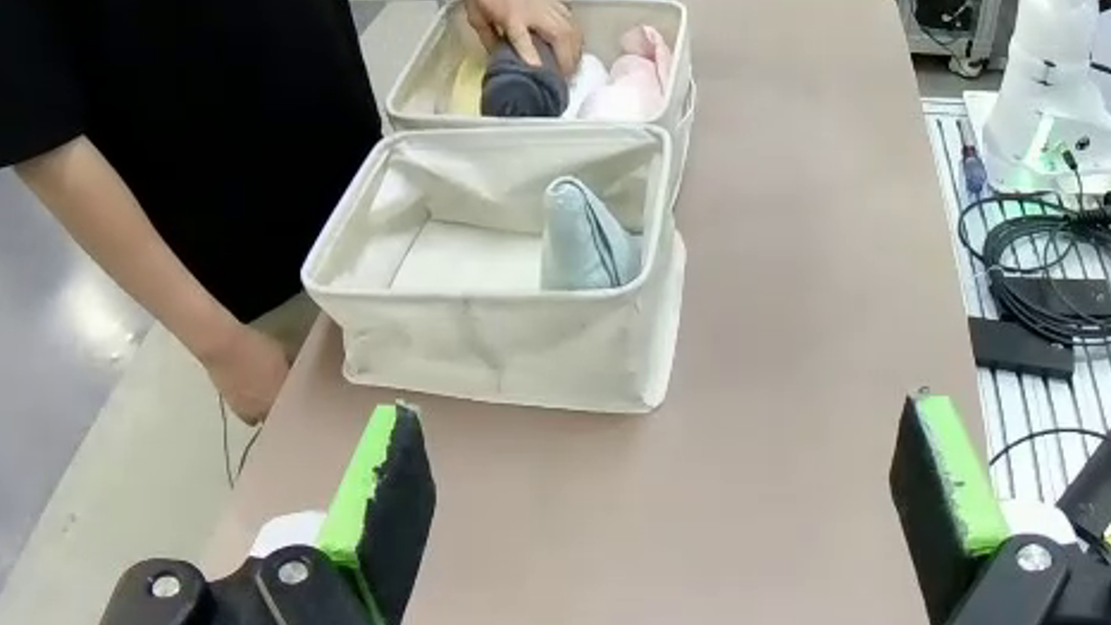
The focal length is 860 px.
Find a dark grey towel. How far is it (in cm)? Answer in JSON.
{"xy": [518, 94], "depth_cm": 81.7}
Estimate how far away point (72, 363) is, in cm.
184.6
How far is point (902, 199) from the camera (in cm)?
87.4
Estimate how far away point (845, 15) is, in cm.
118.1
